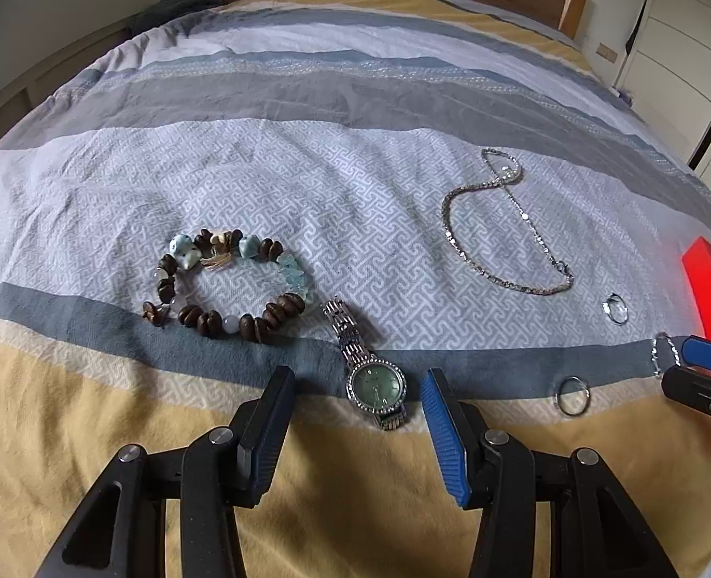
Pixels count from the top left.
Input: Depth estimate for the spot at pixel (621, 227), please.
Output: Roughly 19.6 cm
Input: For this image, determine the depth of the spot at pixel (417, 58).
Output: Roughly 37.9 cm
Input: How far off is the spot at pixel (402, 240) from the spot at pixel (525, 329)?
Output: Roughly 7.6 cm
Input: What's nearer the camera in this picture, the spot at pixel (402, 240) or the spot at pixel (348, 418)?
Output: The spot at pixel (348, 418)
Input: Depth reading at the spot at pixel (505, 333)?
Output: Roughly 13.6 cm
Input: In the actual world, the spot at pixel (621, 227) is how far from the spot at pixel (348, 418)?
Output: Roughly 26.0 cm
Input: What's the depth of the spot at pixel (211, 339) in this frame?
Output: Roughly 12.0 cm
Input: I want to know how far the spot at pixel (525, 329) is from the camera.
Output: Roughly 13.8 cm
